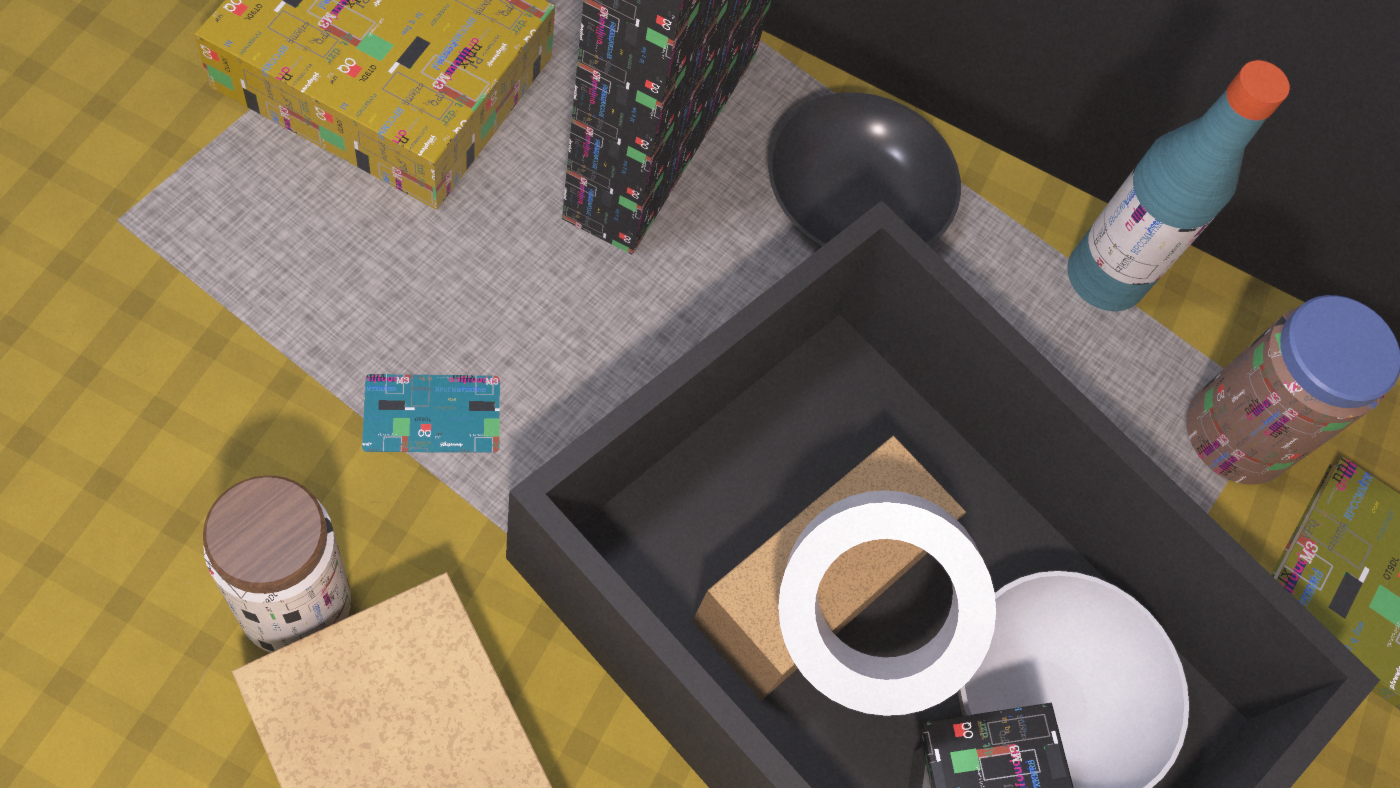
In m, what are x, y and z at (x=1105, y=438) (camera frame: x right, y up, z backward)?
(0.240, -0.026, -0.844)

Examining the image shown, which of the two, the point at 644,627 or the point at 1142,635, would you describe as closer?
the point at 644,627

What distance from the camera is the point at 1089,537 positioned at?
3.013ft

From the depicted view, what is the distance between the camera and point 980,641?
0.755 metres

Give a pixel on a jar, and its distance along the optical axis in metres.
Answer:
(276,560), 0.727 metres

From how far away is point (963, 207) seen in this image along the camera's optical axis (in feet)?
3.423

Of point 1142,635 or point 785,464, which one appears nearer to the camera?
point 1142,635

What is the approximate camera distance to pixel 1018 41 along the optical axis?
134.3 cm

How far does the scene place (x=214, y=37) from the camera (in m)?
0.943

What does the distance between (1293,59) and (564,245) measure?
0.666 metres

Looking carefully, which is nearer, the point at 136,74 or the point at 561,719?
the point at 561,719

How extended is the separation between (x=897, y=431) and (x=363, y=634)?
1.234 ft

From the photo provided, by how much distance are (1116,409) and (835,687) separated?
0.346 metres

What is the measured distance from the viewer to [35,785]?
2.613 ft

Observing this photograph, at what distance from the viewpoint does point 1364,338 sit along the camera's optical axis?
0.872 metres

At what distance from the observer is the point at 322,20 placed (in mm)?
961

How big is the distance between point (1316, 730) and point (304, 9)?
772 millimetres

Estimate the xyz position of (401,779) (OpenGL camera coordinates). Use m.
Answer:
(-0.159, -0.205, -0.760)
